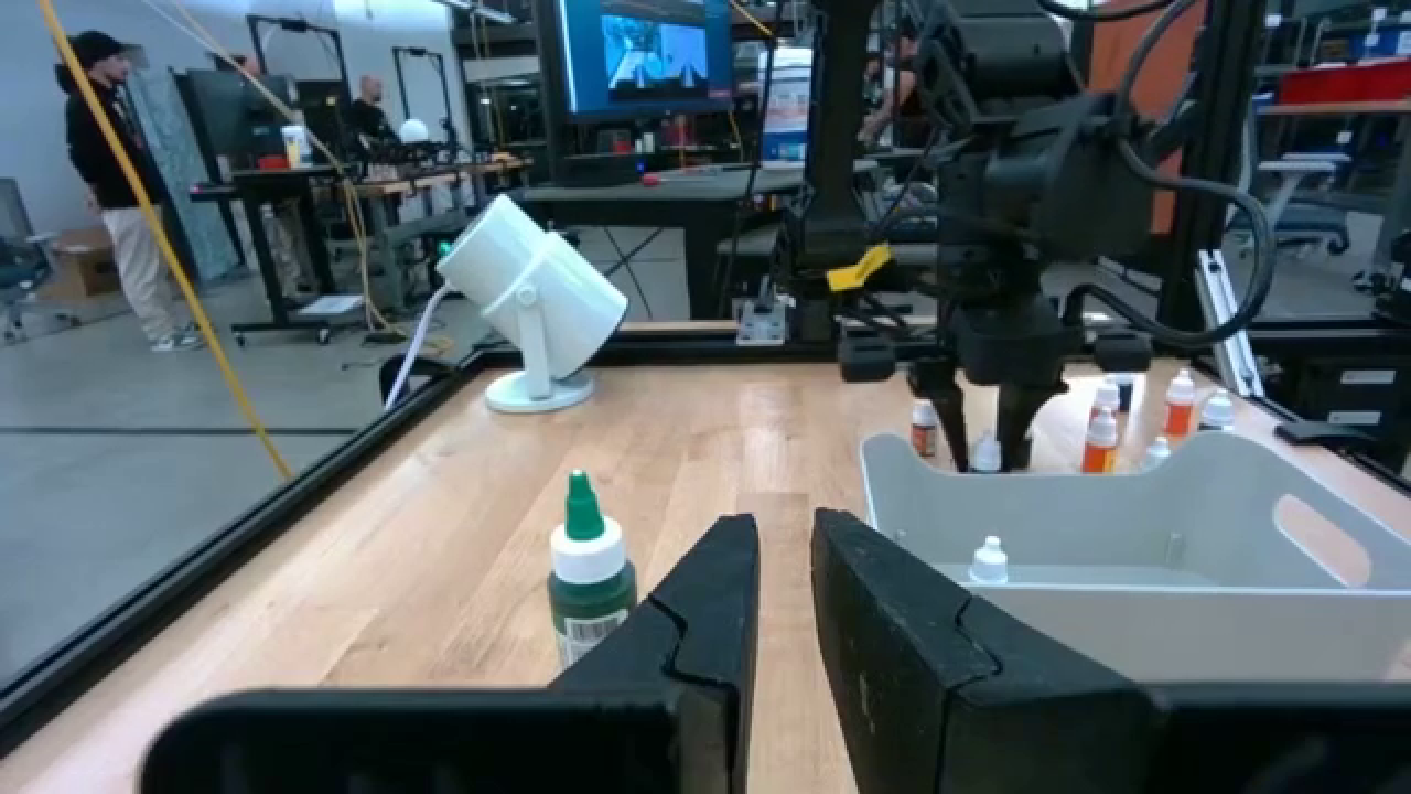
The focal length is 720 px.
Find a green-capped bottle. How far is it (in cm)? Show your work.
Position in the image: (596, 576)
Edge pixels: (554, 571), (627, 562)
Size in pixels = √((627 − 554)² + (571 − 562)²) = 74 px
Actual size ≈ 2.6 cm
Depth = focal length × actual size / size in pixels = 720 × 2.6 / 74 = 25.3 cm
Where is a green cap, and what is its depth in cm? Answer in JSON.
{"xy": [585, 517], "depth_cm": 26.0}
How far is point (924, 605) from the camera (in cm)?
7.3
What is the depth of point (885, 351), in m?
0.427
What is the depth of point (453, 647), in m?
0.332
